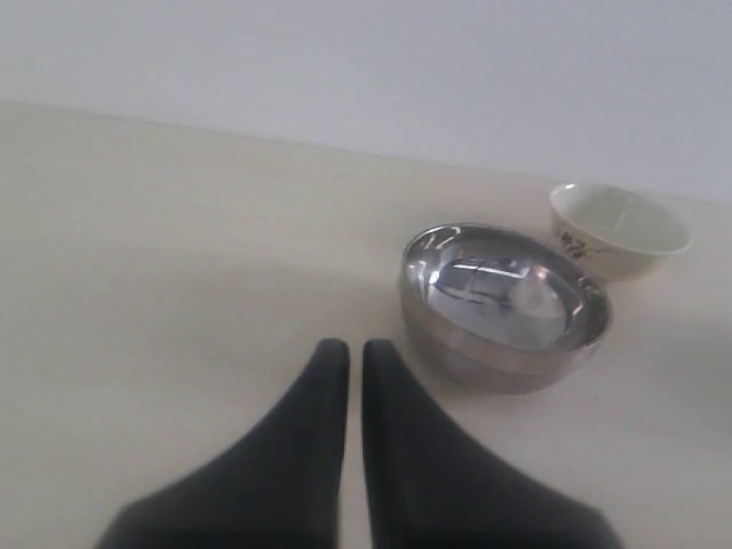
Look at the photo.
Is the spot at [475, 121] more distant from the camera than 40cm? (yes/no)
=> Yes.
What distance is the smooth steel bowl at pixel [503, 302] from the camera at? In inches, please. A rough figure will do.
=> 16in.
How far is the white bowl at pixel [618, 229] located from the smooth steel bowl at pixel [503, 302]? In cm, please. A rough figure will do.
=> 20cm.
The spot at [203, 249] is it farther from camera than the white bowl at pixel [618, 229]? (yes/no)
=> No.
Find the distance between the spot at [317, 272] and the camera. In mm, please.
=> 464mm.
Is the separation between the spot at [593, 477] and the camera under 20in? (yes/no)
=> Yes.
